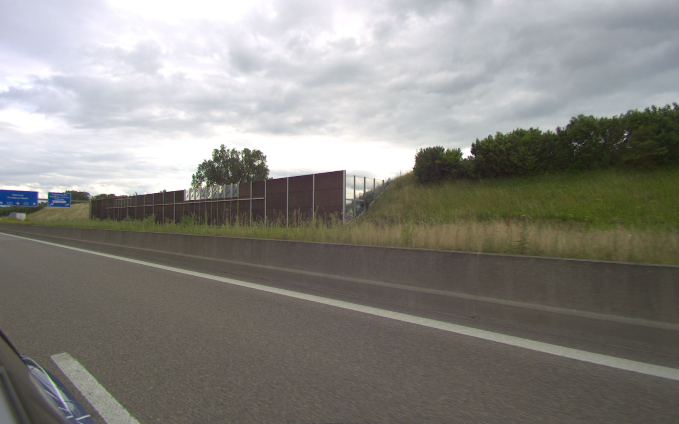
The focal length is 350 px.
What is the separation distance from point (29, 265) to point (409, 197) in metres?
36.8

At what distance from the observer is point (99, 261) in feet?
39.4

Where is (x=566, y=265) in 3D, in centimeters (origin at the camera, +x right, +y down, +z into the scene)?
(295, 68, 448)

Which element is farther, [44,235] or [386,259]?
[44,235]

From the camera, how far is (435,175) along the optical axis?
44.0 meters

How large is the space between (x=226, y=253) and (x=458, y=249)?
617 centimetres

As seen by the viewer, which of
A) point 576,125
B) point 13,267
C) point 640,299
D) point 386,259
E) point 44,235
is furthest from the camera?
point 576,125

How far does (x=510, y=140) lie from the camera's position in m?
38.2

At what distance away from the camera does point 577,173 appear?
33.8 meters

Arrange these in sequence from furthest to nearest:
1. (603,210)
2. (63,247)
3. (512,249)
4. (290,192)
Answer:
(290,192) > (603,210) > (63,247) > (512,249)

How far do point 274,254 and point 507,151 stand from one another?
3642 centimetres

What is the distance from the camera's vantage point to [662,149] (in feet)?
93.9

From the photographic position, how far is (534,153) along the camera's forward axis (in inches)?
1414

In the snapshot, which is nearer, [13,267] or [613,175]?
[13,267]

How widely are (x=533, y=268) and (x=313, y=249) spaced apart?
4.10 meters

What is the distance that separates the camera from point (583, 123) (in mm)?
33755

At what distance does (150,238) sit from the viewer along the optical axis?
42.1 feet

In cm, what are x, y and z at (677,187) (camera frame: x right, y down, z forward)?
(2625, -174, 2695)

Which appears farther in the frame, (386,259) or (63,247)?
(63,247)

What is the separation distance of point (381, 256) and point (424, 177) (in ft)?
131

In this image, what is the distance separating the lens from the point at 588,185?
3163cm

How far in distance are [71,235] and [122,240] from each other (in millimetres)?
8252

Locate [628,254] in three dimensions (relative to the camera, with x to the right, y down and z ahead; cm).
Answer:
(367, 53, 440)
